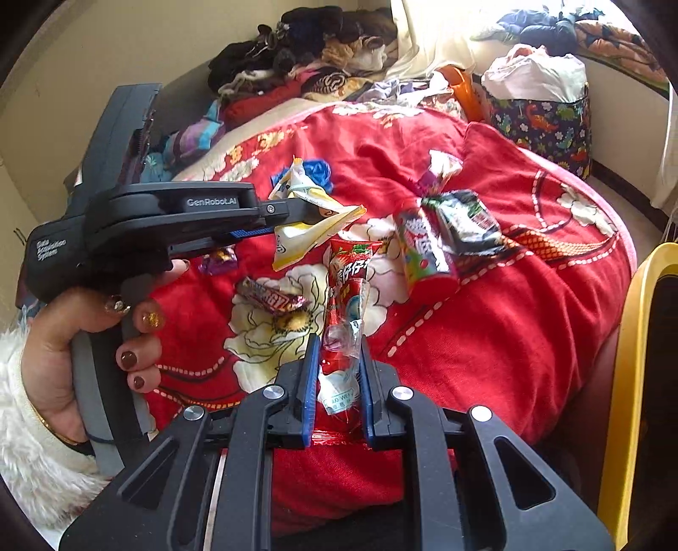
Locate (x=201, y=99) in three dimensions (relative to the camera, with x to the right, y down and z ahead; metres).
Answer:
(-1.051, -1.375, 1.444)

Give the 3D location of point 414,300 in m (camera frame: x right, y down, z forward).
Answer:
(0.051, 0.014, 0.166)

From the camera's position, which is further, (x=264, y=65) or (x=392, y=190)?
(x=264, y=65)

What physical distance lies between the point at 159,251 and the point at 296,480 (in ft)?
0.519

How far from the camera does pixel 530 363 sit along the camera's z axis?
0.414 ft

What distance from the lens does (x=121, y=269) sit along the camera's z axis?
9.1 centimetres

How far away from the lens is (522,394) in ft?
0.400

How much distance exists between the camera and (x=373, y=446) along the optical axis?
2.54 inches

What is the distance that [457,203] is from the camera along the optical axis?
197mm

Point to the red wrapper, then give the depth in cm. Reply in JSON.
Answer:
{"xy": [345, 296], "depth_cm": 11.6}

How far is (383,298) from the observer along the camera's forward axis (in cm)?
18.3

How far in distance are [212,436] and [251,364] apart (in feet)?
0.389

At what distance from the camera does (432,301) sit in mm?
166

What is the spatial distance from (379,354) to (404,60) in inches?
70.35

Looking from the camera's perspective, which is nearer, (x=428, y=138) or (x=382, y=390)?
(x=382, y=390)

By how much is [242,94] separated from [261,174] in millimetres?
1289

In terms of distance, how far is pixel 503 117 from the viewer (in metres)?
0.799
